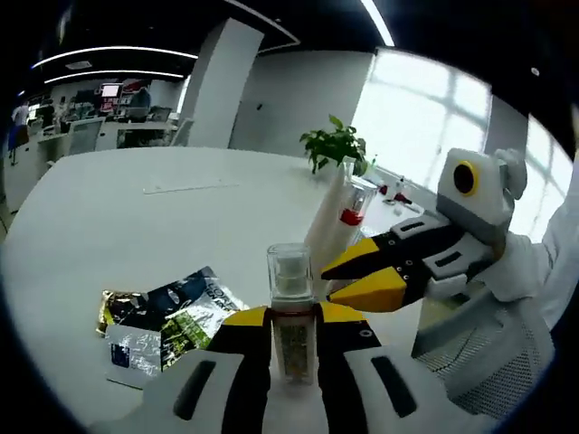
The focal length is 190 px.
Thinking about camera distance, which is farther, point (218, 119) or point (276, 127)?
point (276, 127)

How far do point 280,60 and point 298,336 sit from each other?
4.059 metres

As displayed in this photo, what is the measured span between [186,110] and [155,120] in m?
0.869

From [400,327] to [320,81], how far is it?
3132mm

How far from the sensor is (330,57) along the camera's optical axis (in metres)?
2.208

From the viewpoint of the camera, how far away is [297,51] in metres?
2.515

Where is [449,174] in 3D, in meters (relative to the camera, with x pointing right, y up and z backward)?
(0.133, 0.037, -0.123)

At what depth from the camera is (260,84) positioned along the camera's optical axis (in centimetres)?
307.3

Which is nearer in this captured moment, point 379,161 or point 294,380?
point 294,380

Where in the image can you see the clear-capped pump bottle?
(289, 312)

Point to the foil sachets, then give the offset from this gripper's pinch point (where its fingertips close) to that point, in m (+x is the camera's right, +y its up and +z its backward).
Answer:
(164, 312), offset (-0.135, -0.050, -0.026)

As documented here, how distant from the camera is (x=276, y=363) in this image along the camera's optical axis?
0.152 meters

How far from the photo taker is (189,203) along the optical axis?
1.247ft

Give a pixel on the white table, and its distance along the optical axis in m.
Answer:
(136, 217), 0.269 m

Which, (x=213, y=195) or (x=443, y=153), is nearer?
(x=213, y=195)

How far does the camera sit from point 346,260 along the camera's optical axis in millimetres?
137

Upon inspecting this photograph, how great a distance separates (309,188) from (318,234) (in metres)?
0.630

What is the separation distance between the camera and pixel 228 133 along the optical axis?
2.804m

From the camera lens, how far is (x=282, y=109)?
2864 mm

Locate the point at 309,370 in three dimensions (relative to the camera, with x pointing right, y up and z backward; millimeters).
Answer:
(11, -113, -109)
